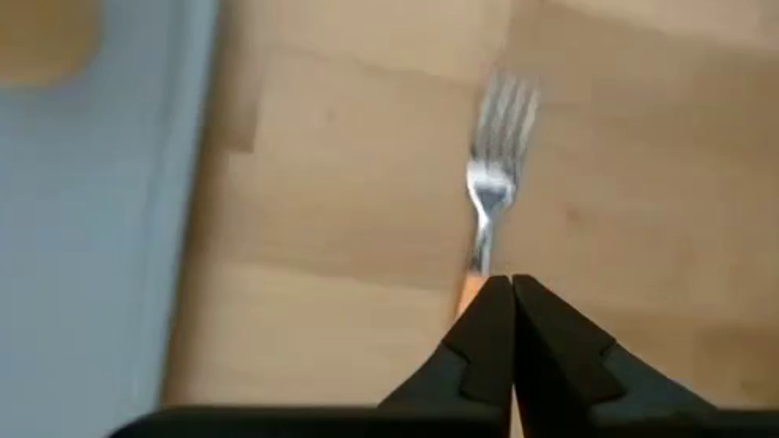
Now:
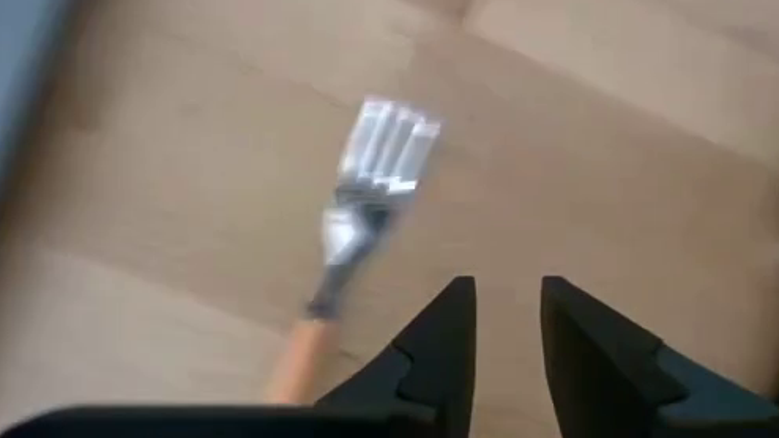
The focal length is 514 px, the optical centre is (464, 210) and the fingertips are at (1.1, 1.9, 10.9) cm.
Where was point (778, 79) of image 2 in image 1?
out of view
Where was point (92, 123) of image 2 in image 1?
[245, 145]
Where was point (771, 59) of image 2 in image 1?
out of view
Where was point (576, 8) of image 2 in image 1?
out of view
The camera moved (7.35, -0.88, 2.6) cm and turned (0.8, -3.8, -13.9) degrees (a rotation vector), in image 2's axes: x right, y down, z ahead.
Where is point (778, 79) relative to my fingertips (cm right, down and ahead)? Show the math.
Same point in image 1: out of view, so can't triangulate
Depth: about 22.4 cm
Right of the camera = (x - centre x) * depth / focal length = (778 - 464) * 22.4 / 514 = 13.7 cm
Down from the camera = (y - centre y) * depth / focal length = (79 - 210) * 22.4 / 514 = -5.7 cm
From the fingertips = (right, down, depth) - fingertips = (13.7, -5.7, 22.4) - (1.1, 1.9, 10.9) = (12.6, -7.6, 11.5) cm
Between the fingers? no
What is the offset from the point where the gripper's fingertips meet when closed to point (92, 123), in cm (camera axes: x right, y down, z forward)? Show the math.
Same point in image 1: (245, 145)
Lens distortion: small
With the camera's turn undone = (245, 145) rotated by (-0.8, 3.8, 13.9) degrees = (305, 108)
Shift in x = 305 - 92 = 213 px
Pixels from centre = 305 - 464 = -159 px
Depth = (focal length * move right - pixels from centre * move ahead) / shift = (514 * 7.35 - (-159) * 2.6) / 213 = (3777.9 - (-413.4)) / 213 = 4191.3 / 213 = 19.7 cm
Right of the camera: about -14.5 cm
Down from the camera: about -3.4 cm
From the fingertips = (right, down, depth) - fingertips = (-14.5, -3.4, 19.7) - (1.1, 1.9, 10.9) = (-15.6, -5.3, 8.8) cm
Between the fingers? no
